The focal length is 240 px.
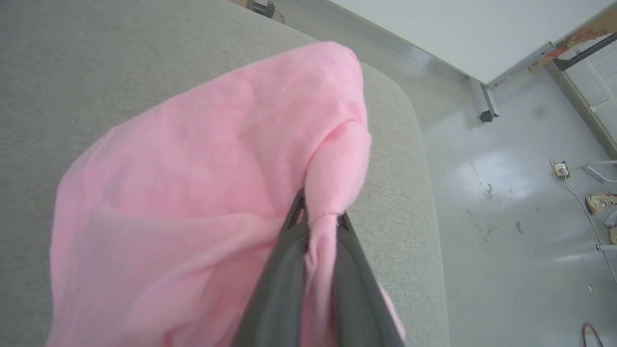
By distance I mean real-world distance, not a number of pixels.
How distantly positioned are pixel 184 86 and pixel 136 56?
0.046 m

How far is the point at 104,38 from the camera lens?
0.191 m

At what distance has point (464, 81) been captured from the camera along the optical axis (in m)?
1.307

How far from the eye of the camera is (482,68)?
1099 mm

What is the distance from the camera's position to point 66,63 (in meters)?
0.170

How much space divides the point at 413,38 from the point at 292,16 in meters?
0.509

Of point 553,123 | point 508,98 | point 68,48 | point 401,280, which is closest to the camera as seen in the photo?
point 68,48

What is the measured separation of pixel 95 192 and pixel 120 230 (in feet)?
0.097

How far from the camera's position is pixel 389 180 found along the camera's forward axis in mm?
284

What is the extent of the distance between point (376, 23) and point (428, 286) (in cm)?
99.3

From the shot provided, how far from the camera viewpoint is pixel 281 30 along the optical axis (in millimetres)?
304

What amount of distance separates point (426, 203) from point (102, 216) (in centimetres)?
31.9

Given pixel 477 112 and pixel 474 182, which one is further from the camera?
pixel 477 112

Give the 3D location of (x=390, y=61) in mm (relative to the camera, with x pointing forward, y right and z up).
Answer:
(1063, 363, 496)

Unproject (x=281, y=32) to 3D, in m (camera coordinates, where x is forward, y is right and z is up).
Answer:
(0.302, -0.036, 0.180)

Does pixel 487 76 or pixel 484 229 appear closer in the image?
pixel 484 229

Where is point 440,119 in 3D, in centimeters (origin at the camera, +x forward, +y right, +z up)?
(109.0, 60.2, 24.5)

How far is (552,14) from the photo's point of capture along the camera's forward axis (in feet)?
2.773

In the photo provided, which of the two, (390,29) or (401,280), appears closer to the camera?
(401,280)

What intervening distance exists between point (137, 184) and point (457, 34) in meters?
1.223

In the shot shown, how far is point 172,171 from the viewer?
131 millimetres

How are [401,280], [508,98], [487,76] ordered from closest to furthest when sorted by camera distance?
1. [401,280]
2. [487,76]
3. [508,98]

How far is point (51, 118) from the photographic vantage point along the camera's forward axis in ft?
0.504
